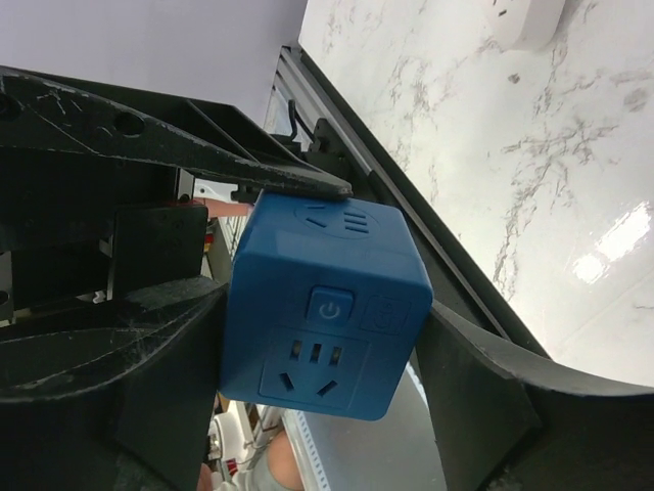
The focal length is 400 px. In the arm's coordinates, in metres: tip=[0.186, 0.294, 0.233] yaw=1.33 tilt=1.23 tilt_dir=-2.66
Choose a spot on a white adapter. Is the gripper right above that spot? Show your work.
White adapter: pixel (523, 25)
Where the gripper would land: (624, 264)
Error right in the image: about -0.051 m
Error up in the image: about 0.162 m
Image right, in the arm's axes = (cos(yaw), sin(yaw)) = (cos(1.33), sin(1.33)) = (0.238, 0.971)
Image up, in the arm's axes = (-sin(yaw), cos(yaw)) = (-0.971, 0.238)
Move = error right * image right + error up * image up = -0.051 * (0.238, 0.971) + 0.162 * (-0.971, 0.238) = (-0.169, -0.011) m
Target = tip + move = (0.186, 0.294) + (-0.169, -0.011) = (0.017, 0.283) m
Distance to move = sqrt((-0.169)^2 + (-0.011)^2) = 0.169 m
Lined up (within 0.02 m)? 0.169 >= 0.02, so no
